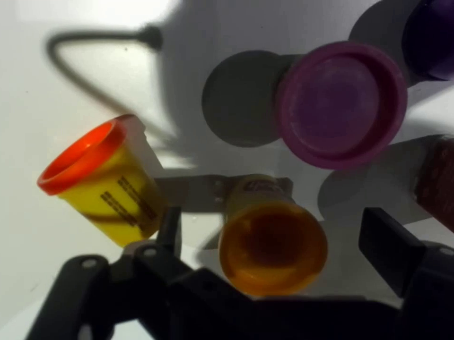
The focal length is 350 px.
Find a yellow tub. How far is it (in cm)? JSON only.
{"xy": [106, 189], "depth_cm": 16.7}
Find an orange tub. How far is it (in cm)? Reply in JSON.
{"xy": [271, 243], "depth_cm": 16.8}
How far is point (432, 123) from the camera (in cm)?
19.8
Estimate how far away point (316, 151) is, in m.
0.150
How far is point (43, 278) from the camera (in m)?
0.236
